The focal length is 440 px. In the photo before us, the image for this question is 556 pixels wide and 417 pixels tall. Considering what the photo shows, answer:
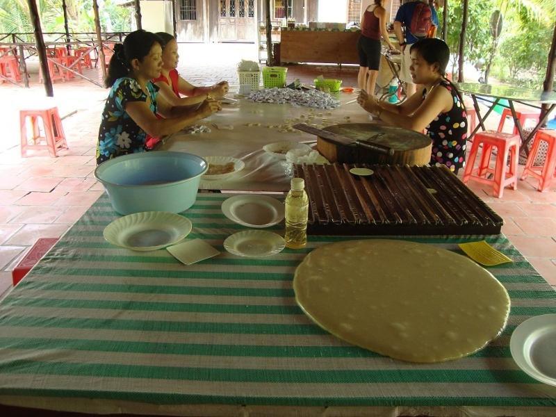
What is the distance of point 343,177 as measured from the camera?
1.43 meters

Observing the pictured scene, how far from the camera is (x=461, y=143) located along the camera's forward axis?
2.47 metres

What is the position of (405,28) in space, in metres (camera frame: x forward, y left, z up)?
(5.68, -1.66, 2.35)

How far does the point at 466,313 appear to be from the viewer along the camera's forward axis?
0.88 metres

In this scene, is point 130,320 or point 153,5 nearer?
point 130,320

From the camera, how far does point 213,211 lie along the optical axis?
133 centimetres

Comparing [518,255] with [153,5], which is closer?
[518,255]

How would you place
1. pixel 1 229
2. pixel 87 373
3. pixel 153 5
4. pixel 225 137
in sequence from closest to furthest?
pixel 87 373, pixel 225 137, pixel 1 229, pixel 153 5

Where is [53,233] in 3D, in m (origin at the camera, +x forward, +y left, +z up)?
(2.86, 1.47, -0.16)

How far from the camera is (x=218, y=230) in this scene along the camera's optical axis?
121cm

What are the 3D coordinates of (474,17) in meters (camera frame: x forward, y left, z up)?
(8.86, -3.99, 3.87)

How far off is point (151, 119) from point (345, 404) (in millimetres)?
1655

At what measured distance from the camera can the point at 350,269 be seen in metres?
1.02

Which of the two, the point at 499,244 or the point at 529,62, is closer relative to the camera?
the point at 499,244

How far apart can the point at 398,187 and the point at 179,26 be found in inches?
669

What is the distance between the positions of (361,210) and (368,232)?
0.07 meters

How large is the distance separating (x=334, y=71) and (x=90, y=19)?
9015mm

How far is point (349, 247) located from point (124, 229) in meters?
0.59

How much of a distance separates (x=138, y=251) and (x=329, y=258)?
47cm

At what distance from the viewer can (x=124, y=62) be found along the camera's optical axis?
2172 millimetres

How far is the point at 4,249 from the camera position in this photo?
2.67 m

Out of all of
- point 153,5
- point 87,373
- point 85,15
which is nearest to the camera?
point 87,373

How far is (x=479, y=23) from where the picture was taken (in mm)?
8922
